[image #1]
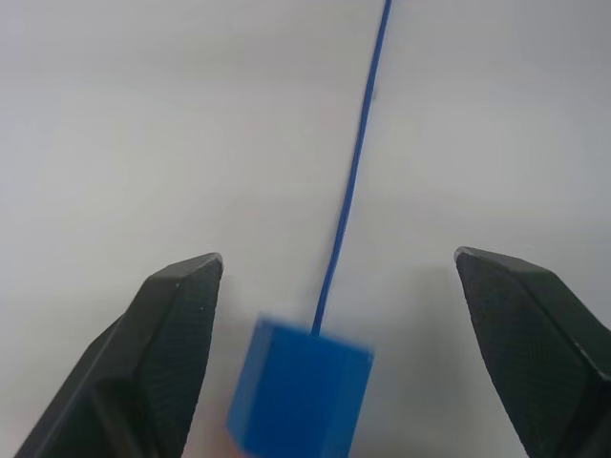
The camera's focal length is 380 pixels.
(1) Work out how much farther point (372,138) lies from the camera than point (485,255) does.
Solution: Close to 4 cm.
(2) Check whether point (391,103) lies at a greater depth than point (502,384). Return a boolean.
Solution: true
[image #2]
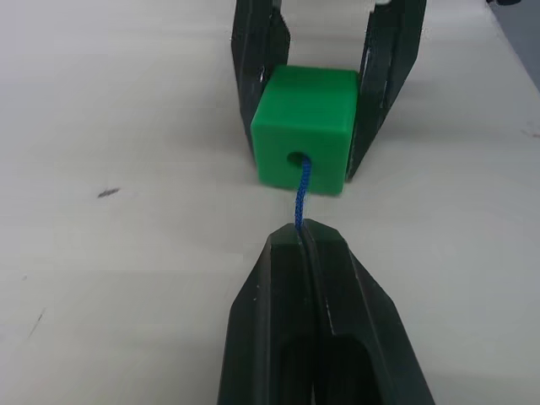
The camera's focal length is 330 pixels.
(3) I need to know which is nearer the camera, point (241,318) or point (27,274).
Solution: Point (241,318), by the look of it.
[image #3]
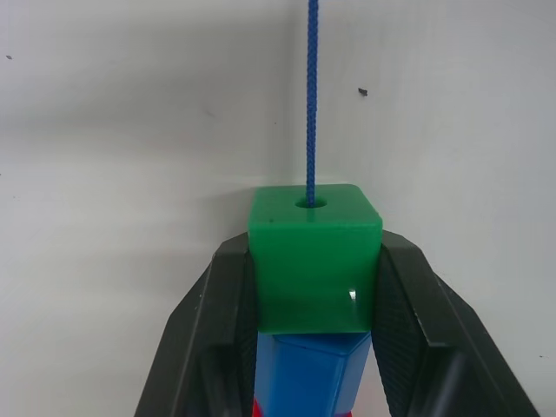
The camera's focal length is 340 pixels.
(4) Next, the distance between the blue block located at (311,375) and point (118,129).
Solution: I get 9 cm.
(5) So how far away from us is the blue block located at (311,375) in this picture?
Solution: Estimated at 9 cm.
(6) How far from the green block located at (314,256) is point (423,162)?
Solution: 4 cm
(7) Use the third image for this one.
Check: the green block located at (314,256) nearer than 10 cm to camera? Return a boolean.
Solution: true
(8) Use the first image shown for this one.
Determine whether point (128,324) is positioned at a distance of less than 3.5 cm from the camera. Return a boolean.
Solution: false
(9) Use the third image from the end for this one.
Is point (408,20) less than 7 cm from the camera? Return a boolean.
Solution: false
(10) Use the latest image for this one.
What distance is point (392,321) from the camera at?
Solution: 7 cm, roughly.
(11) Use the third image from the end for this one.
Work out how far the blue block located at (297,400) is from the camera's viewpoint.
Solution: The depth is 8 cm.
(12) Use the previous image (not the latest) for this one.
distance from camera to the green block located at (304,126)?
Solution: About 10 cm from the camera.
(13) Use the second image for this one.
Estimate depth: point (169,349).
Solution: Around 9 cm.
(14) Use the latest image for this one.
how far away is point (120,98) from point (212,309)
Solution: That's roughly 6 cm.
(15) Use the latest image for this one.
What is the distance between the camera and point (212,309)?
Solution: About 6 cm from the camera.
